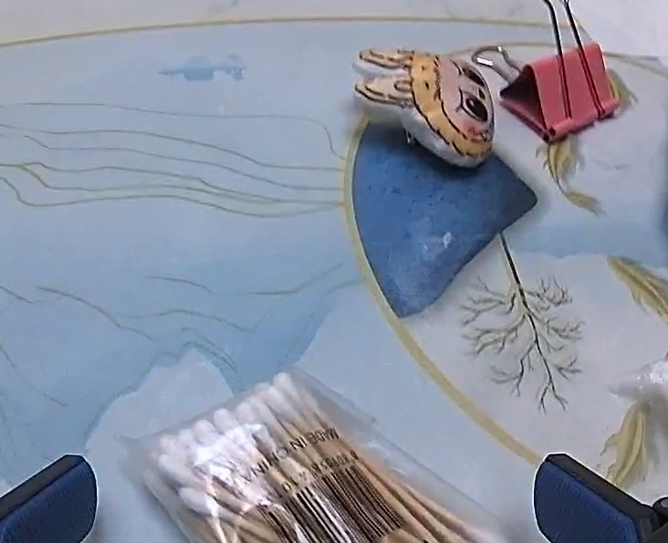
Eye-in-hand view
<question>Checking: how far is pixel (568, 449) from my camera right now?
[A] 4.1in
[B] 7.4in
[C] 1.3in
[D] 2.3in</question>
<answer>[B]</answer>
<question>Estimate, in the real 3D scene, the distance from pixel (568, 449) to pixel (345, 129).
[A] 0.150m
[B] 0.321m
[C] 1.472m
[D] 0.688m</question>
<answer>[A]</answer>
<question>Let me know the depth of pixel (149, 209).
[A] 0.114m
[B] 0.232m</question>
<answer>[B]</answer>
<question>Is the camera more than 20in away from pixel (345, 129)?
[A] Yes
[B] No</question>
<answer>[B]</answer>
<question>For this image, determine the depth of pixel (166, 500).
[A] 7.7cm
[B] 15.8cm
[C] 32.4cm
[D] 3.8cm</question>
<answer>[B]</answer>
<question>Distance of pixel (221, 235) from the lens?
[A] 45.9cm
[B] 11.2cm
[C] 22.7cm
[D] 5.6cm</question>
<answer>[C]</answer>
